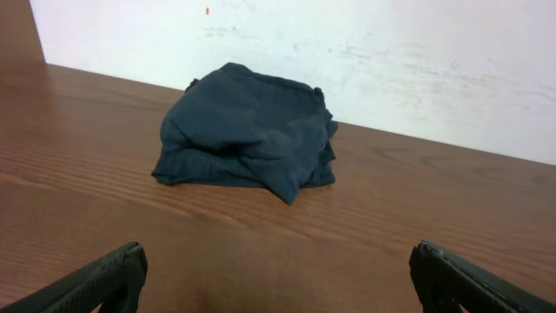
forward gap from the jaw tips along the gripper's pointing direction to the black fabric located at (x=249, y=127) ... 10.1 inches
the black fabric side-to-side offset relative to the gripper ... 1.5 inches to the left
